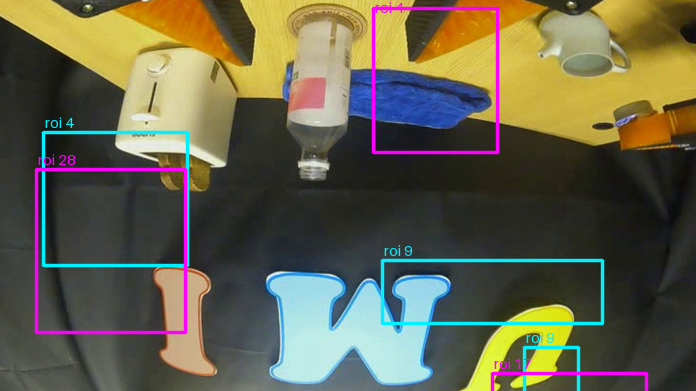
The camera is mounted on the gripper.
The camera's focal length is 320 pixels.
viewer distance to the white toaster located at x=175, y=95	0.308 m
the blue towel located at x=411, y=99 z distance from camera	0.451 m
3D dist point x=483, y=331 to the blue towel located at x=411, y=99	0.557 m
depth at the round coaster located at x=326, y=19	0.266 m
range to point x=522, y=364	0.567 m
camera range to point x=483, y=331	0.562 m
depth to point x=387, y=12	0.265 m
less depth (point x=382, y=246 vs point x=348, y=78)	point x=348, y=78
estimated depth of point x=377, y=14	0.272 m
